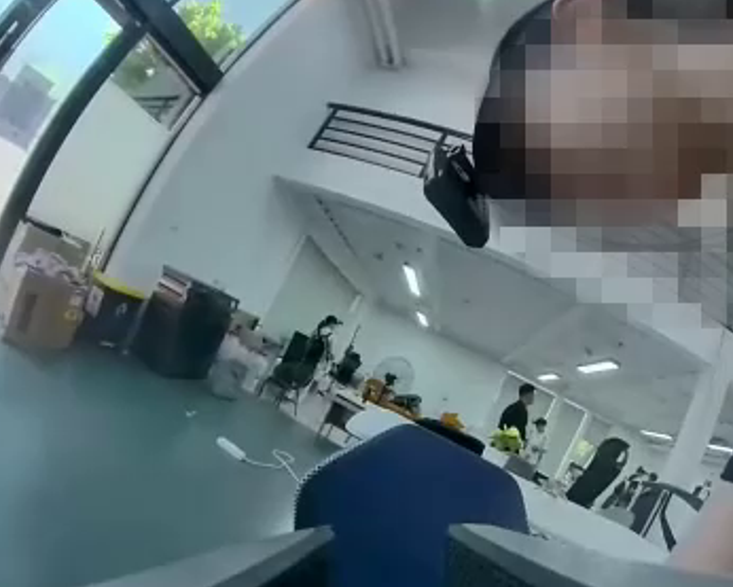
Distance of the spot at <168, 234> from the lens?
About 2.88 meters from the camera.
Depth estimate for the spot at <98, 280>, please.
About 2.13 meters from the camera.
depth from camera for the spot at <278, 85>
Close to 3.32 meters.
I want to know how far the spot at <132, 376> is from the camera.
About 2.02 meters.
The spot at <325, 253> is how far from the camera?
Close to 5.62 meters.
